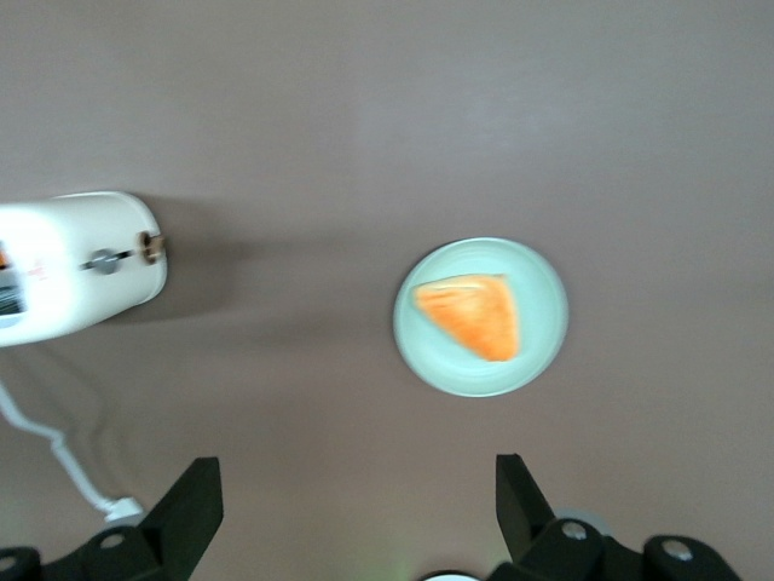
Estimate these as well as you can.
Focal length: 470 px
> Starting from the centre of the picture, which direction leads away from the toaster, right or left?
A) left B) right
B
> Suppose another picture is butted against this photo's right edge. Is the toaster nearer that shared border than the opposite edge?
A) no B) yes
A
